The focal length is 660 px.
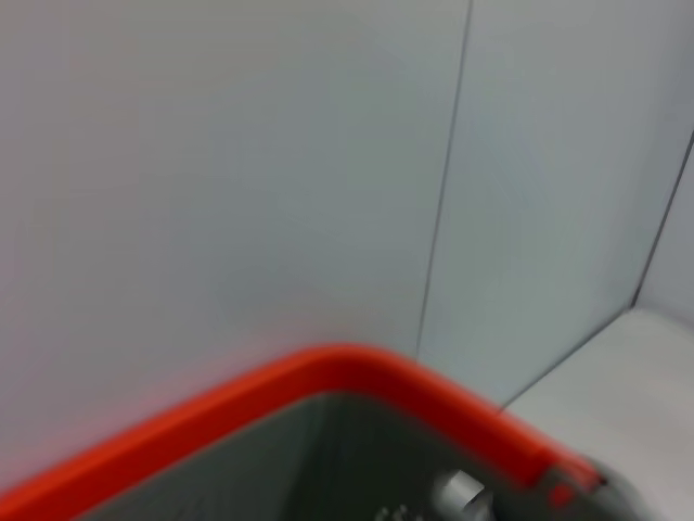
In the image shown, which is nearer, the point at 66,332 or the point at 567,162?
the point at 66,332

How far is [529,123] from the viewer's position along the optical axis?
1.396ft

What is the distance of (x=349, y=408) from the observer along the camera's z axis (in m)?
0.35

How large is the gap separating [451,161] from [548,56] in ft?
0.32

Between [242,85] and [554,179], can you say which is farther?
[554,179]

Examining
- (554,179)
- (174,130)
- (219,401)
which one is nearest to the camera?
(174,130)

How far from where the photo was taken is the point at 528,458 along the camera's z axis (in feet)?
1.01

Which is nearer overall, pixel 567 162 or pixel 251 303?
pixel 251 303

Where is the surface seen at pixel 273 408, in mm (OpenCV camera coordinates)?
(-33, 71, 326)

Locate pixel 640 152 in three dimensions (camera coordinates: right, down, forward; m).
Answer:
(0.265, -0.099, 0.590)

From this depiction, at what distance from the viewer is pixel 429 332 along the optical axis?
1.444 feet

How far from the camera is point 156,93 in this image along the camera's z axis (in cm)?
23.3

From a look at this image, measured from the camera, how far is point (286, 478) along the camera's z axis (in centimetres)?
34.8

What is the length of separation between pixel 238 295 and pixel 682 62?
0.47 metres

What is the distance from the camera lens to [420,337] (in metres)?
0.43

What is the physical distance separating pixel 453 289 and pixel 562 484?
0.558 ft

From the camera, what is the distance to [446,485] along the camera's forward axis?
32.8 centimetres

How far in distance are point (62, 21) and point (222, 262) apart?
0.377ft

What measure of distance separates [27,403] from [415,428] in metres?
0.18

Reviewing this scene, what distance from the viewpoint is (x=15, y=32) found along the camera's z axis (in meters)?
0.20

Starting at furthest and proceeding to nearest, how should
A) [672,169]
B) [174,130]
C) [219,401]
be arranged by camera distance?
1. [672,169]
2. [219,401]
3. [174,130]

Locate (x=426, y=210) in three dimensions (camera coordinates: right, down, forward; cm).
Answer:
(5.0, -3.1, 37.9)

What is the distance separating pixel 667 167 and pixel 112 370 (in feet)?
1.91
